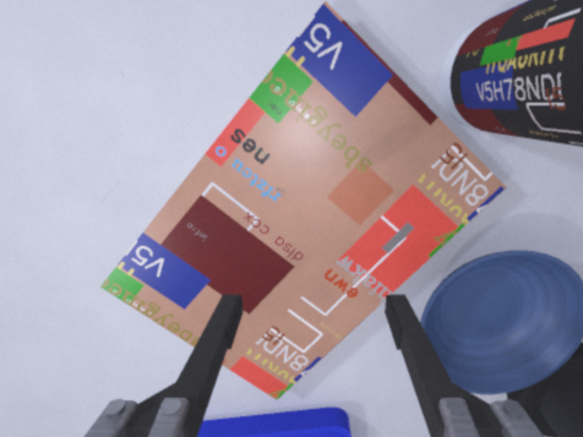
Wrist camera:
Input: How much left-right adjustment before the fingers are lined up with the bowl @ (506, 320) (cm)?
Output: right 15.8 cm
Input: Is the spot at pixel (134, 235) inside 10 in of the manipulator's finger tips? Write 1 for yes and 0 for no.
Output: 1
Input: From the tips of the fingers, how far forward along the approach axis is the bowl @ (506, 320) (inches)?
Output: around 4.0 in
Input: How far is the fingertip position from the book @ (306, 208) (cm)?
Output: around 8.8 cm
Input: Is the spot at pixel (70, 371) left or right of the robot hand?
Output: left
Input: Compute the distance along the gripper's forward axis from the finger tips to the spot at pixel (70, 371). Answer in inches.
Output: around 3.7 in
